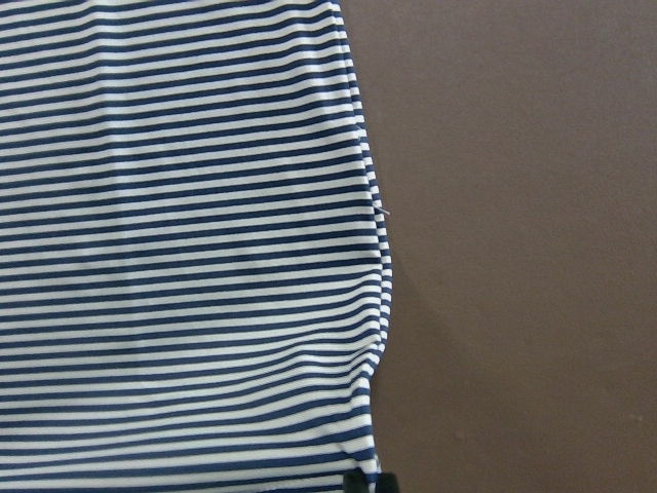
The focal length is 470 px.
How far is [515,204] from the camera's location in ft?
0.681

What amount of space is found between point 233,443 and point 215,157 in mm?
127

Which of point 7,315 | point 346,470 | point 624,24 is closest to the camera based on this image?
point 346,470

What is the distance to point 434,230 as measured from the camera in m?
0.210

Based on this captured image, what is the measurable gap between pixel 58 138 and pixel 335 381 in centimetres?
17.5

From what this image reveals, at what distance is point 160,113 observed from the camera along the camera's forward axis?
9.03 inches

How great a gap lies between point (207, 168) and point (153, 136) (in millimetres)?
32

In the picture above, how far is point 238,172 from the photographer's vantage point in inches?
8.81

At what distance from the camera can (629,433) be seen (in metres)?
0.202

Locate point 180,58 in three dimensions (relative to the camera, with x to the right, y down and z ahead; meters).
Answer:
(-0.073, -0.091, 0.231)

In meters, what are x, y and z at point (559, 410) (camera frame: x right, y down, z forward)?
(0.099, 0.071, 0.205)

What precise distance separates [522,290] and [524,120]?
0.243 ft

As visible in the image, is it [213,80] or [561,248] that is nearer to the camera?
[561,248]

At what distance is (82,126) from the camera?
0.748 feet

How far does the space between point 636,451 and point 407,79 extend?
0.620 feet

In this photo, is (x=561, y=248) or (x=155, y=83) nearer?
(x=561, y=248)

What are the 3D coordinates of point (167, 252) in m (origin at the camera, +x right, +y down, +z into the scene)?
(-0.076, 0.003, 0.223)

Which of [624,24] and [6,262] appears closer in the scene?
[624,24]

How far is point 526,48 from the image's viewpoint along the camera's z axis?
0.208 metres

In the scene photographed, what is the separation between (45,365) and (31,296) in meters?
0.034

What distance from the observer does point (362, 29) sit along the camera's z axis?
0.214 meters

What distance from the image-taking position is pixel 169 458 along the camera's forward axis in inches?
7.80

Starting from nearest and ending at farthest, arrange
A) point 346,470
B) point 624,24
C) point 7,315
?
point 346,470, point 624,24, point 7,315
